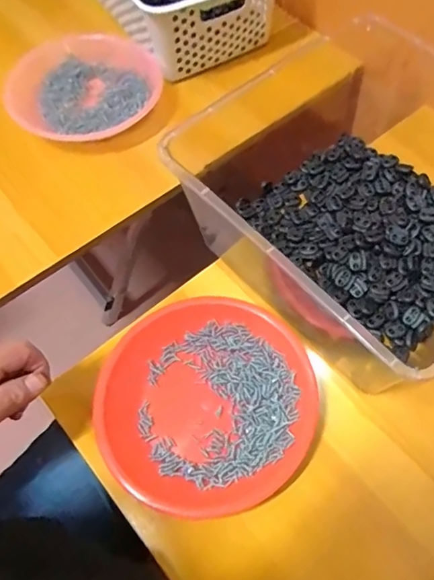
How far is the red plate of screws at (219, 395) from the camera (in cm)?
43.4
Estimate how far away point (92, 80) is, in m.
0.576
